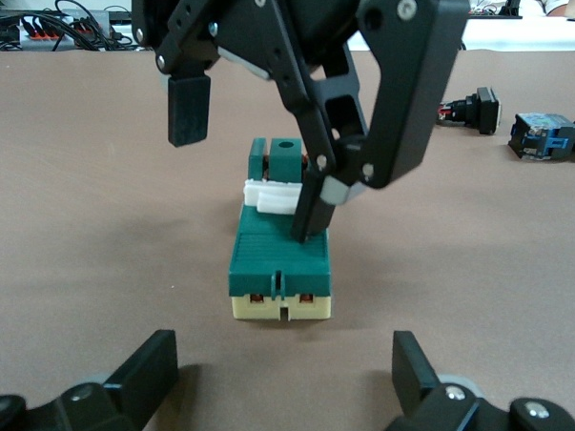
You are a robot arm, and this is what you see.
* **Up or down in image to aim the jaws at the switch at (282, 262):** Up
